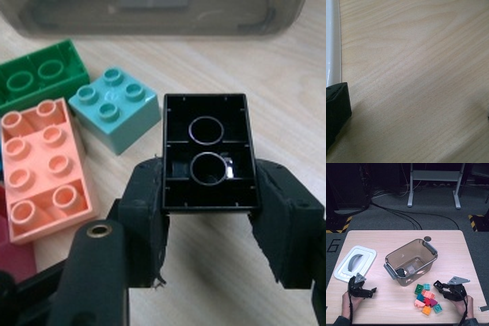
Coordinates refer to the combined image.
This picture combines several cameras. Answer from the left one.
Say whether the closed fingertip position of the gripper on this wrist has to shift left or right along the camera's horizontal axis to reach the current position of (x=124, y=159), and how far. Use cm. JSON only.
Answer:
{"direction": "left", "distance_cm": 3.5}

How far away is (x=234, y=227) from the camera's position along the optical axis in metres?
0.125

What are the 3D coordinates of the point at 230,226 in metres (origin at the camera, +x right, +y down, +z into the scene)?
(0.029, 0.027, 0.125)

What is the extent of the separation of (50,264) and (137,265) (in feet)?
0.223

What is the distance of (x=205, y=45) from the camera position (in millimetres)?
185

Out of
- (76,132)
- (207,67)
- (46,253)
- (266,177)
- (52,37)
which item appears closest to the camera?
(266,177)

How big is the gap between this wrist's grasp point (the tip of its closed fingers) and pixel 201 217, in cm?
2.4

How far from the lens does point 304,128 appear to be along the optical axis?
5.75 inches

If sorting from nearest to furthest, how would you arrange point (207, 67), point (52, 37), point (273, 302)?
point (273, 302), point (207, 67), point (52, 37)

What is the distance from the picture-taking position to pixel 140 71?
0.590ft

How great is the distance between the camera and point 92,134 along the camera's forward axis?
15.8cm

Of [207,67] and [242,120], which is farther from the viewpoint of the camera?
[207,67]

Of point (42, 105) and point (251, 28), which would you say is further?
point (251, 28)

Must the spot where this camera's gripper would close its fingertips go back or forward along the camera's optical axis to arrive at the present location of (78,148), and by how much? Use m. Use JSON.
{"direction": "forward", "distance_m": 0.023}

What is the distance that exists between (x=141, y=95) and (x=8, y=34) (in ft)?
0.442

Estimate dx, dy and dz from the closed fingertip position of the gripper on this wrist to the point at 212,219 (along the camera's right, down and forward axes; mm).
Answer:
(5, 18, 16)

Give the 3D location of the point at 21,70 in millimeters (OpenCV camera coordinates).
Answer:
(-75, -50, 162)

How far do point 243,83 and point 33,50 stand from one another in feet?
0.458

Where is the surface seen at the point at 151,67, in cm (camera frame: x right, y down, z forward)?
(-0.7, -5.8, 18.1)

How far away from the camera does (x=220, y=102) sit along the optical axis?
100 mm

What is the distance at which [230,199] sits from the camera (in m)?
0.088

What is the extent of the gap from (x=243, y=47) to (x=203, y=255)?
0.427 ft

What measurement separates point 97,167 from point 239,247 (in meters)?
0.077

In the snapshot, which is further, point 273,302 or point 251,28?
point 251,28

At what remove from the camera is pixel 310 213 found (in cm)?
6.6

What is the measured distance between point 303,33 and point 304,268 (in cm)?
16.6

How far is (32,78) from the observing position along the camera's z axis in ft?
0.501
